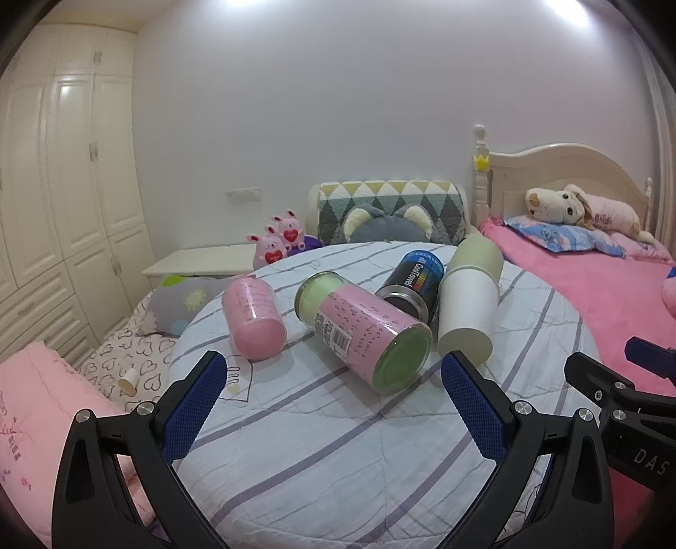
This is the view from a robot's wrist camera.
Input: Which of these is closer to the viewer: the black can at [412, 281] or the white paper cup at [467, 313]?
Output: The white paper cup.
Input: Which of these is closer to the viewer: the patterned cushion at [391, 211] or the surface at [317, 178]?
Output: The patterned cushion at [391, 211].
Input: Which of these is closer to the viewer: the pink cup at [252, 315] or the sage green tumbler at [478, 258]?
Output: The pink cup.
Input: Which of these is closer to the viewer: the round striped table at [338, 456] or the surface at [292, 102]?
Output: The round striped table at [338, 456].
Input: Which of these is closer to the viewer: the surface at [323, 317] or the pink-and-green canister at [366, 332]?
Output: The pink-and-green canister at [366, 332].
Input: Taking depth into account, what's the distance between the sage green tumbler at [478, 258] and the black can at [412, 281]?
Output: Approx. 4.1 inches.
